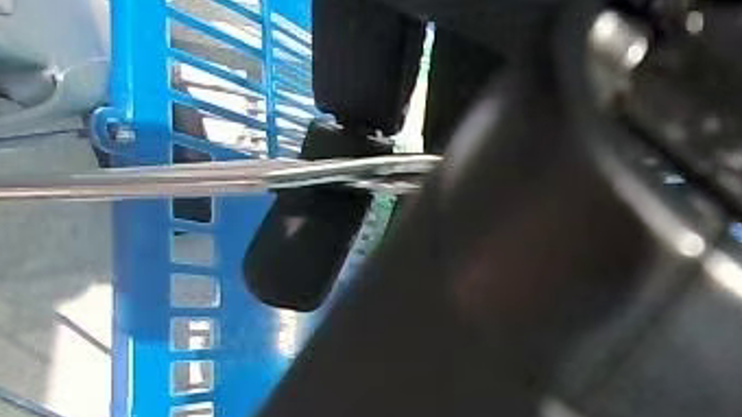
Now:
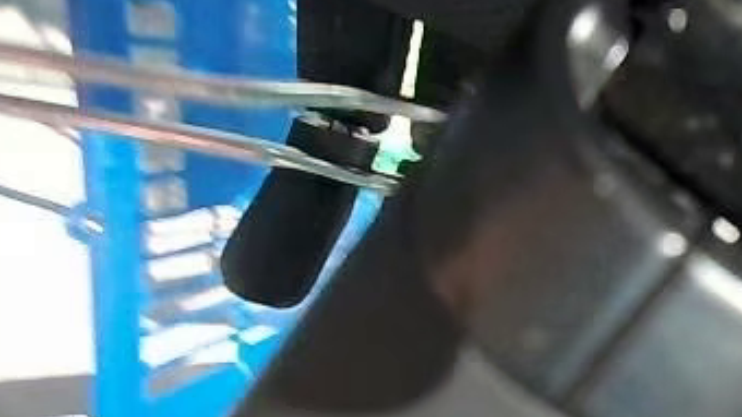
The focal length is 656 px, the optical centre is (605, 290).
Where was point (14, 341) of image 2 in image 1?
out of view
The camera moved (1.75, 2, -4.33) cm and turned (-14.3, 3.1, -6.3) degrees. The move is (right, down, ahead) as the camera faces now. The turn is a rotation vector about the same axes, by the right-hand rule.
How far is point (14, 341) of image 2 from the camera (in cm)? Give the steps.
Match in image 1: out of view, so can't triangulate
Estimated depth ~ 49.9 cm
